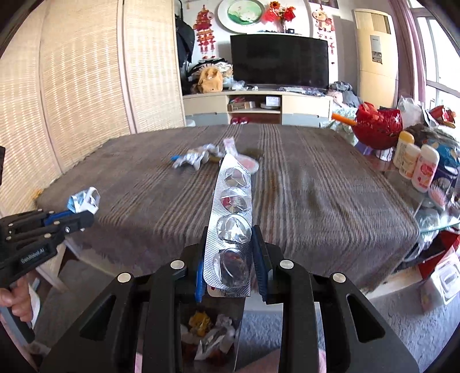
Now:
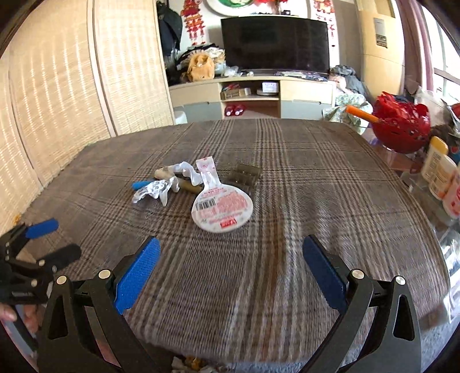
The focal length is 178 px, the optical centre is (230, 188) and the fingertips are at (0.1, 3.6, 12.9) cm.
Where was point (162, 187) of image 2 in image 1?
[196, 157]
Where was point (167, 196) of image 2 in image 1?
[199, 164]
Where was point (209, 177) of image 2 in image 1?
[230, 150]
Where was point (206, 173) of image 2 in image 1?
[229, 148]
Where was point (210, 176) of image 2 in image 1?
[231, 150]
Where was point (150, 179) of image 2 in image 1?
[185, 154]
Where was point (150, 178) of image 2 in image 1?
[185, 154]
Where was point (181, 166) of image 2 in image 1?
[208, 146]
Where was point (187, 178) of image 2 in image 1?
[213, 154]
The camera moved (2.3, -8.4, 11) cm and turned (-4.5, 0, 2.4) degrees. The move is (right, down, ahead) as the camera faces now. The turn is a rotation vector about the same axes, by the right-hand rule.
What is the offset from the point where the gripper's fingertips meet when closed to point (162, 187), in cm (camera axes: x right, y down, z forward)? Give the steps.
Same point in image 1: (196, 157)
Lens distortion: small
Without the rotation = (196, 157) rotated by (4.5, 0, -2.4) degrees = (194, 144)
Parallax in y = 144 - 187 = -43 px
Pixels from centre = 144 - 188 = -44 px
Depth = (focal length * move down - pixels from centre * move ahead) / parallax = (178 * (-8.4) - (-44) * 11) / (-43) = (-1495.2 - (-484)) / (-43) = -1011.2 / (-43) = 23.5 cm
Right of the camera: about -9.4 cm
Down from the camera: about -0.2 cm
Offset = (right, down, depth) - fingertips = (-9.4, -0.2, 23.5) - (0.1, 3.6, 12.9) = (-9.5, -3.8, 10.6) cm
Is that point where the fingertips would close? no
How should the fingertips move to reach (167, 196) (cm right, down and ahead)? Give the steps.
Same point in image 1: (199, 164)
Lens distortion: small
Without the rotation = (199, 164) rotated by (4.5, 0, -2.4) degrees = (197, 151)
Parallax in y = 151 - 196 = -45 px
Pixels from centre = 151 - 188 = -37 px
Depth = (focal length * move down - pixels from centre * move ahead) / parallax = (178 * (-8.4) - (-37) * 11) / (-45) = (-1495.2 - (-407)) / (-45) = -1088.2 / (-45) = 24.2 cm
Right of the camera: about -9.0 cm
Down from the camera: about 1.2 cm
Offset = (right, down, depth) - fingertips = (-9.0, 1.2, 24.2) - (0.1, 3.6, 12.9) = (-9.1, -2.4, 11.3) cm
Is that point where the fingertips would close? no
